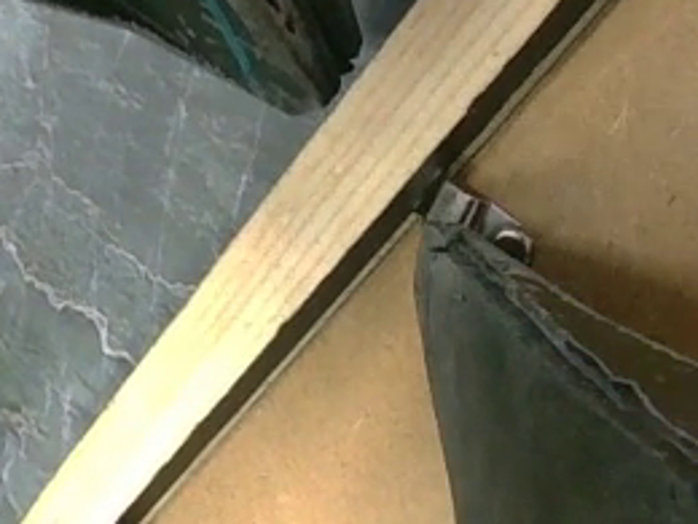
- depth of pixel (x=350, y=283)
In centimetres, please. Answer in JSON.
- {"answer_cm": 17.0}
- What's the straight distance from pixel (x=12, y=119) over to pixel (x=334, y=213) in centimetres? Answer in JSON.
- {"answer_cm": 11.0}
- For this image, determine the depth of pixel (x=17, y=170). In centimetres, please. Answer in JSON.
- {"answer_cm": 24.1}
- Find the real distance, not the image one, between pixel (x=586, y=455) and pixel (x=17, y=170). In centimetres, please. Answer in JSON.
- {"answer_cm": 17.4}
